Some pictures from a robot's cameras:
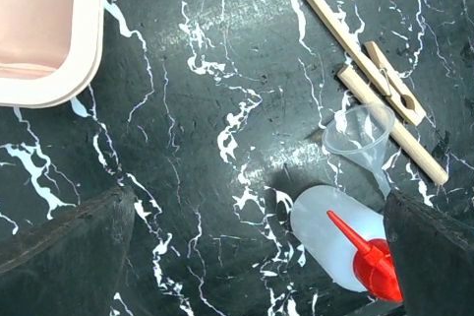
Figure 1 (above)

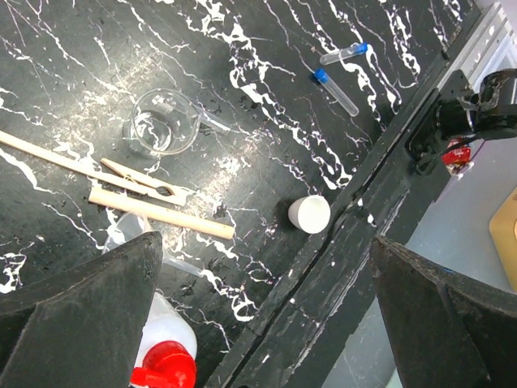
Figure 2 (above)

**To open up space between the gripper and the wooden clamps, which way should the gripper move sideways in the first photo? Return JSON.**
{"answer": "left"}

